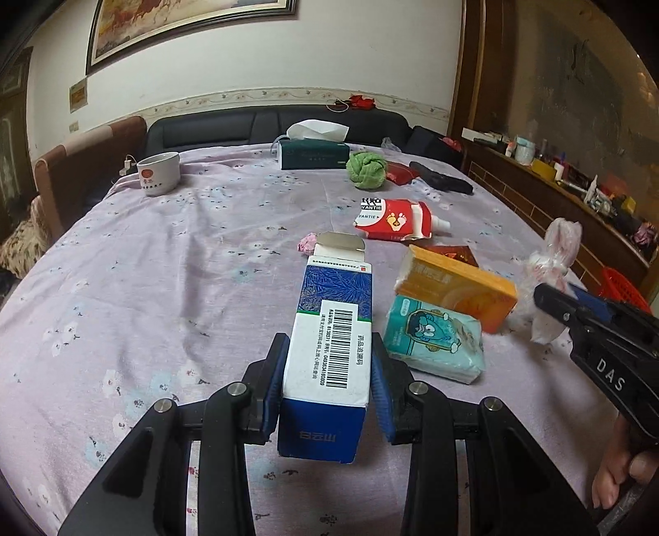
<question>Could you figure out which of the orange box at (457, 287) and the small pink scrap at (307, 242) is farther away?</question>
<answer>small pink scrap</answer>
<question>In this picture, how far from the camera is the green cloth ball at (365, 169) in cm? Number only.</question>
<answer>39.9</answer>
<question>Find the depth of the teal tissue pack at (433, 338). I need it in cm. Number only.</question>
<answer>15.5</answer>
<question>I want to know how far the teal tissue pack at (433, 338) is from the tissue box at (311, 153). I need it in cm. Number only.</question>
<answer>43.8</answer>
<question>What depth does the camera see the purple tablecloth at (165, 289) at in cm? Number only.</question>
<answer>19.4</answer>
